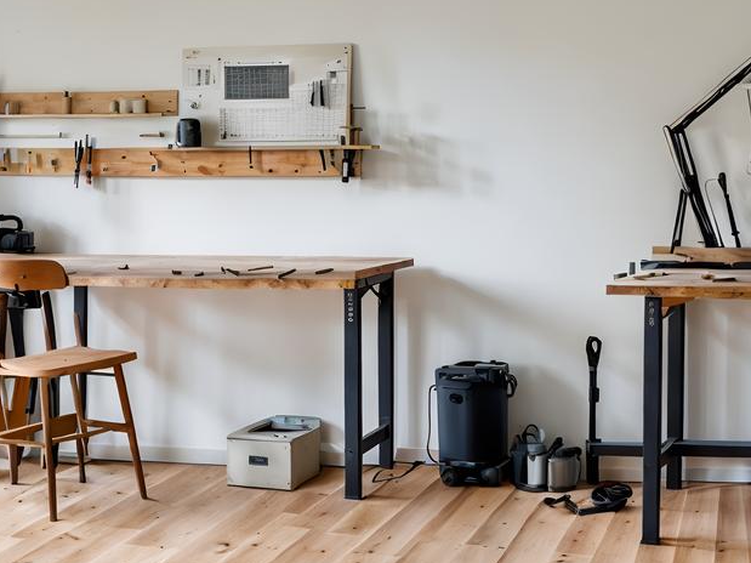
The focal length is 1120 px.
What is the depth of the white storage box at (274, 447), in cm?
428.9
